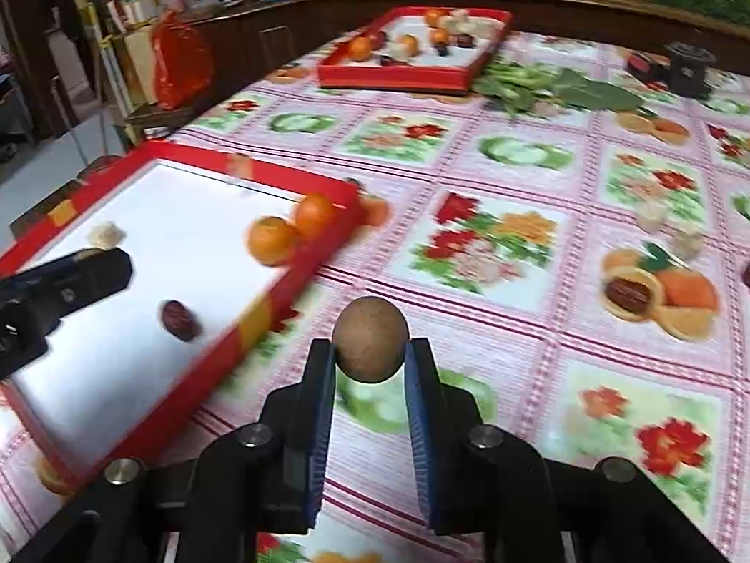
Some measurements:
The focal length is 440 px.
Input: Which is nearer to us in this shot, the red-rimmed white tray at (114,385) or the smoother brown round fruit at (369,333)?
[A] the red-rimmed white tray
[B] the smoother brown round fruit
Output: [B]
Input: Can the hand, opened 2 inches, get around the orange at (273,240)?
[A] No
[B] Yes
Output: [B]
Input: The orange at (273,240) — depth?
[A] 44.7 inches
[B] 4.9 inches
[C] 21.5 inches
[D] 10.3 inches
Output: [D]
